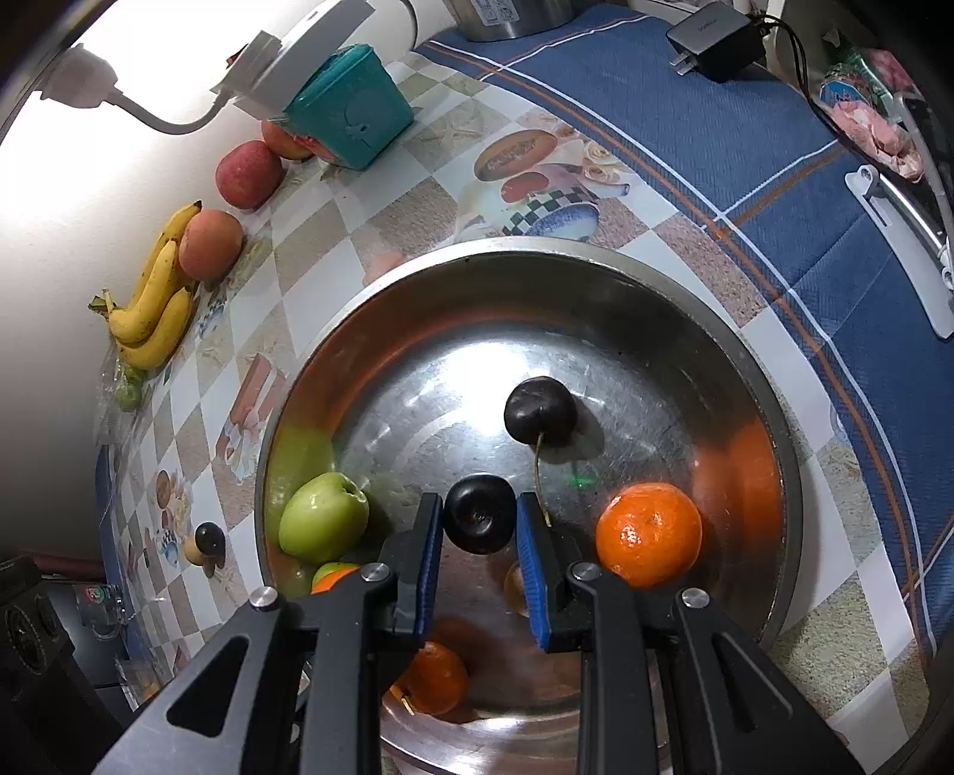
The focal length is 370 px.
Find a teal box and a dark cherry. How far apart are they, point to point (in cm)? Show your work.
Teal box: pixel (346, 117), depth ≈ 18.1 cm
Dark cherry: pixel (478, 517), depth ≈ 11.3 cm
Gap in the image plane ≈ 25.4 cm
Depth gap = 18.1 - 11.3 = 6.8 cm
Distance = sqrt(gap in the image plane^2 + depth gap^2) = sqrt(25.4^2 + 6.8^2) = 26.3 cm
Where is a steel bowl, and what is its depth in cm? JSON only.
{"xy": [399, 394], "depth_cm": 17.6}
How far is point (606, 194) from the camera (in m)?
0.151
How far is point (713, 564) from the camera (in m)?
0.107
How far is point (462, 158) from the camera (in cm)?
19.0
